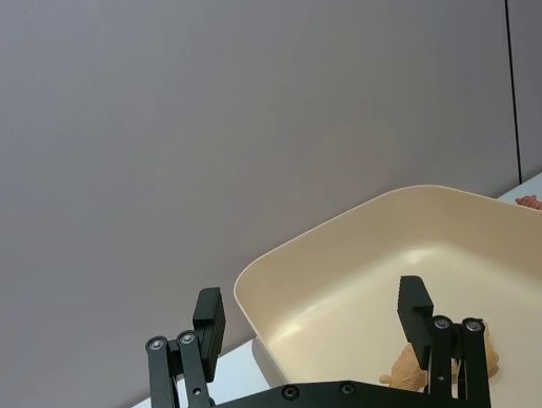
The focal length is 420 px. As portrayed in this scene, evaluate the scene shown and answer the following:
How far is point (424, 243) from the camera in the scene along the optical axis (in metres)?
0.450

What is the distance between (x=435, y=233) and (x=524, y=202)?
92mm

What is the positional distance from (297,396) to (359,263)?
1.079ft

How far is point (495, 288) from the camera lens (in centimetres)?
36.9

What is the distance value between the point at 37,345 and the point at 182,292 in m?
0.119

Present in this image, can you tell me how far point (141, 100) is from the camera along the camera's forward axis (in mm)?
325

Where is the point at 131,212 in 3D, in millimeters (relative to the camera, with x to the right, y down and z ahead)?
(-113, 7, 342)

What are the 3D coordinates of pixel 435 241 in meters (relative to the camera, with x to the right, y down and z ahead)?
(0.179, 0.041, 0.443)

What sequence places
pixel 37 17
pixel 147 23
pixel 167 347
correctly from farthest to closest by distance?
pixel 147 23 → pixel 37 17 → pixel 167 347

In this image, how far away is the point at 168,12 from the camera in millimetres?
318

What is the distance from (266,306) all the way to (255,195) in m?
0.105

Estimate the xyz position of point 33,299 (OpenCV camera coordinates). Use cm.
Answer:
(-18.3, 7.4, 32.6)

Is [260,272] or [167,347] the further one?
[260,272]

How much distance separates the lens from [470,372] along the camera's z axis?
13.5 centimetres

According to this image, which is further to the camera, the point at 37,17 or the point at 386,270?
the point at 386,270

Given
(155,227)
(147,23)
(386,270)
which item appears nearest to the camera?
(147,23)

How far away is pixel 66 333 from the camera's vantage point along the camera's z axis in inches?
13.47

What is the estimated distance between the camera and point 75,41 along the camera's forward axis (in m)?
0.298

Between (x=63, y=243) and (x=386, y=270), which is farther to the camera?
(x=386, y=270)

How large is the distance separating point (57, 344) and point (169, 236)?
0.123m

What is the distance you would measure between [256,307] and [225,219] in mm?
85

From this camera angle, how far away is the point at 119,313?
0.357 meters

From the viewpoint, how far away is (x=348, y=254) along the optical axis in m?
0.431
